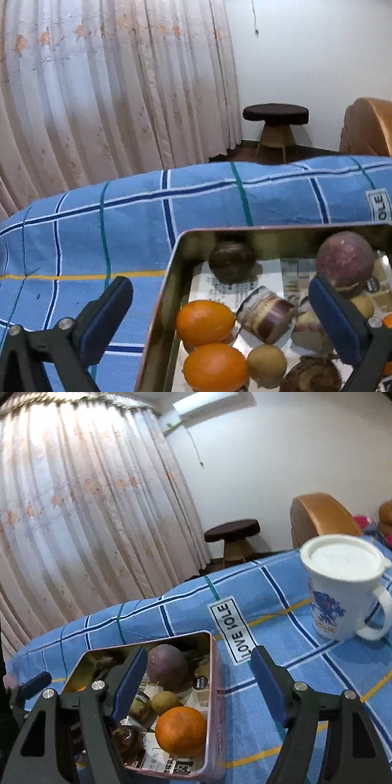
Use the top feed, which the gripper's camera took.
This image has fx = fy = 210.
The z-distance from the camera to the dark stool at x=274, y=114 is 157 cm.
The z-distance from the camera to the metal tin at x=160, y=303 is 12 cm.
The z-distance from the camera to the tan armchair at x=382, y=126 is 78 cm.
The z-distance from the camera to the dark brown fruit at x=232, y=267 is 17 cm.
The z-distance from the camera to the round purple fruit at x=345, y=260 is 13 cm.
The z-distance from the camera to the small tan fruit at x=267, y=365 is 10 cm.
